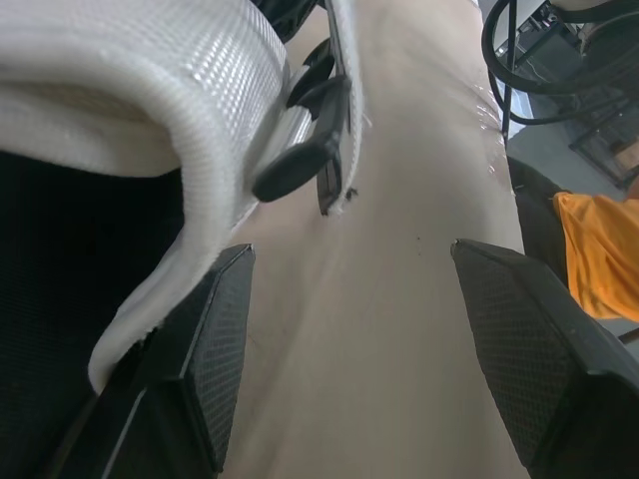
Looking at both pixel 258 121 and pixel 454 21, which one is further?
pixel 454 21

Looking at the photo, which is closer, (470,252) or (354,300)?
(470,252)

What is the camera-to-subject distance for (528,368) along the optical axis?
6.6 cm

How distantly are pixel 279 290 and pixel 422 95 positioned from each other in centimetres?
20.9

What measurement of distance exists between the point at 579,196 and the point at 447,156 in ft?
3.163

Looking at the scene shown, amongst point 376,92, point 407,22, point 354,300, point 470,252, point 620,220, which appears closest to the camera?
point 470,252

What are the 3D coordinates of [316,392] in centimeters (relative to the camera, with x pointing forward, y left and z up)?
(11.3, 0.2, -4.5)

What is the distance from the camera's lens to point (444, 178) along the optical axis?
0.225 metres

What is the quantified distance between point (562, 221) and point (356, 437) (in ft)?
3.418

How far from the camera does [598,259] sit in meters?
0.908

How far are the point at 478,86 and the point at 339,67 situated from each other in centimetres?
31.0

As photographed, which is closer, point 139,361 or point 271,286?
point 139,361

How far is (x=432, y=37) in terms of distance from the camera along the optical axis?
0.360m

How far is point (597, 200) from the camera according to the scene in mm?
976

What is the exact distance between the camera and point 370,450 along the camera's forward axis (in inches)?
4.37

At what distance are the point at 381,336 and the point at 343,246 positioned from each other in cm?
3.6

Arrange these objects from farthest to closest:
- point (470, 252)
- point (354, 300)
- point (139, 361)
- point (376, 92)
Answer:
1. point (376, 92)
2. point (354, 300)
3. point (470, 252)
4. point (139, 361)

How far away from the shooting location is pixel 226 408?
0.075 m

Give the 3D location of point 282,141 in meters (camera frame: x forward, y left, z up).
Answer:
(0.074, 0.008, 0.018)

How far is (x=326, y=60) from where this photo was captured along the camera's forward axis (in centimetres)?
9.3

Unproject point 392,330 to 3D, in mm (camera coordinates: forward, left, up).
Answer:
(140, -25, -34)

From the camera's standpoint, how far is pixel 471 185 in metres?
0.239

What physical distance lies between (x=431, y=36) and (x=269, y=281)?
1.084 ft
